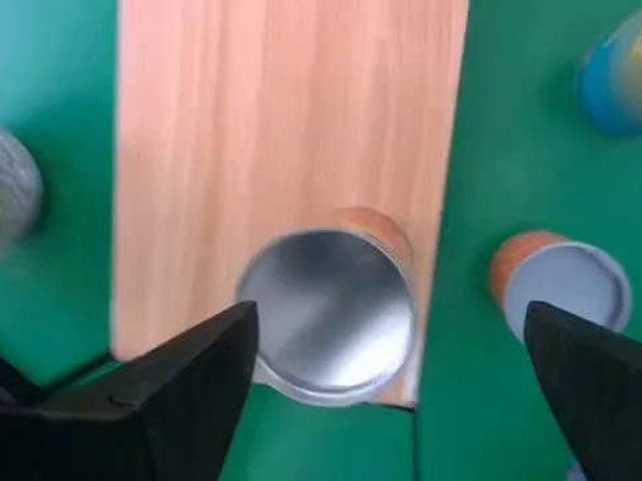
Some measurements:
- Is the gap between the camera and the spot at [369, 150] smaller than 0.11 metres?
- no
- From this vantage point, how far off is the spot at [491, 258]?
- 0.275 metres
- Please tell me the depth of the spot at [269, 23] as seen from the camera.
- 0.241 metres
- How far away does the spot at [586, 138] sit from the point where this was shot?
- 0.253 metres
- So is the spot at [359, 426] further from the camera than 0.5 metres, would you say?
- no
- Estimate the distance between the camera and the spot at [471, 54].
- 0.260 metres
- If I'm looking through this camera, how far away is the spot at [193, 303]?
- 0.275 metres
